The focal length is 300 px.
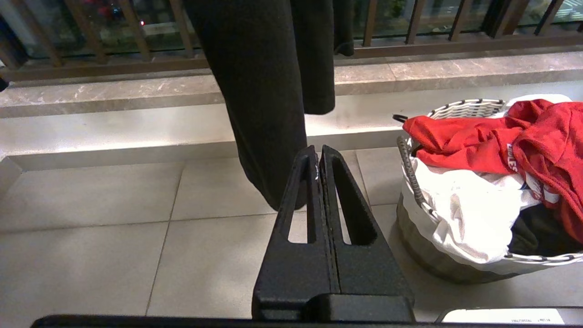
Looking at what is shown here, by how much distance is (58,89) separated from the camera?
84.7 cm

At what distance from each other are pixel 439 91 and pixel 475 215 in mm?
544

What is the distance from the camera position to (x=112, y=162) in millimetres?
992

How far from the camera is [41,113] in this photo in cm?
82.1

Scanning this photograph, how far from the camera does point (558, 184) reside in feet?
1.50

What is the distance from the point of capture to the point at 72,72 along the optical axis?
84.8 cm

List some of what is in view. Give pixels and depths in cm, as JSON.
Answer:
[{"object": "basket", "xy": [460, 109], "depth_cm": 65.9}]

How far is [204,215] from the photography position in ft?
2.86

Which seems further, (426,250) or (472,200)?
(426,250)

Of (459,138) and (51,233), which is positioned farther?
(51,233)

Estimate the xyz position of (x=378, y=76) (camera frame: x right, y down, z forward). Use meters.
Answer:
(0.250, -0.254, 0.853)

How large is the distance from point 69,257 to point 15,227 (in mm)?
219

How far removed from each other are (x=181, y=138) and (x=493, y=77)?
3.121 feet

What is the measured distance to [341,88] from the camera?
0.85m

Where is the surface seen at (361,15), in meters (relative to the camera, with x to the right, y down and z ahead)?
(0.194, -0.415, 0.825)

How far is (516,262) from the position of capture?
450 millimetres

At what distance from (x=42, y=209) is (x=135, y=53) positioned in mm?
544

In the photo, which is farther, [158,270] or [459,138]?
[158,270]
